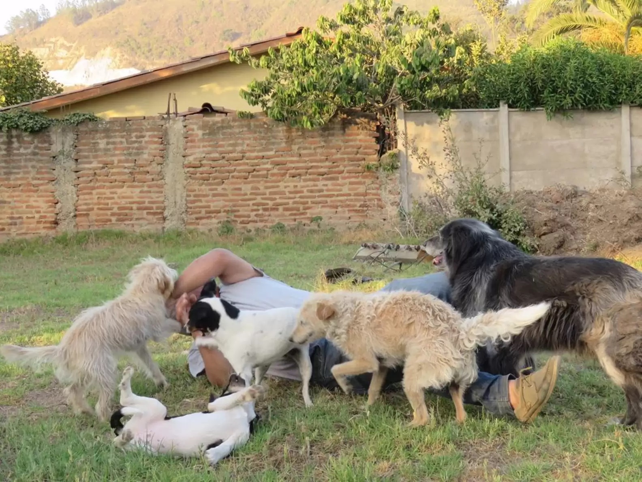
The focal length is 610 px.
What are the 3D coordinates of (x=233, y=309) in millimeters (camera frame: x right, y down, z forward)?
(-603, 472, 4195)

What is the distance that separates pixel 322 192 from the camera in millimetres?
13016

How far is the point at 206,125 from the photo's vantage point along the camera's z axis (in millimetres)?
13039

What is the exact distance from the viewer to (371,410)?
13.1 ft

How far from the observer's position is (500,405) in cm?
380

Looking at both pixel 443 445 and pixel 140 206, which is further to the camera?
pixel 140 206

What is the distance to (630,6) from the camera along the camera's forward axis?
19.7m

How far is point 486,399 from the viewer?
385 centimetres

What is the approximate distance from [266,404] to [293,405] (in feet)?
0.66

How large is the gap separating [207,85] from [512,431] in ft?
46.5

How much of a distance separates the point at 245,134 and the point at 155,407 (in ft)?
33.0

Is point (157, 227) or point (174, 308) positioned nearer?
point (174, 308)

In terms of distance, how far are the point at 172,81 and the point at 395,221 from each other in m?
7.41

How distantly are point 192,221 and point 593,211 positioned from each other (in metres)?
7.91

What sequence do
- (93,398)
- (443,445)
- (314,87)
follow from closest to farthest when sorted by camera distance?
(443,445)
(93,398)
(314,87)

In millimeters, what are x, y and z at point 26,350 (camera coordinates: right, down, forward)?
(-2006, 745, 4168)

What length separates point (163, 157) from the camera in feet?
42.9

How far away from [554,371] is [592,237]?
6.79m

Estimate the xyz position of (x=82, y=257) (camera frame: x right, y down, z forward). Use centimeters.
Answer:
(-454, 31, 1164)

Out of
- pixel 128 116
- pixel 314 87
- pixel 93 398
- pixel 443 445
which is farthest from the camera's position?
pixel 128 116

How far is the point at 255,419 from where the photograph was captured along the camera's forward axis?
152 inches

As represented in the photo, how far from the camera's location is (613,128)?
12.7m

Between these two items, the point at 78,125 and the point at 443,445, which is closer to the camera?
the point at 443,445
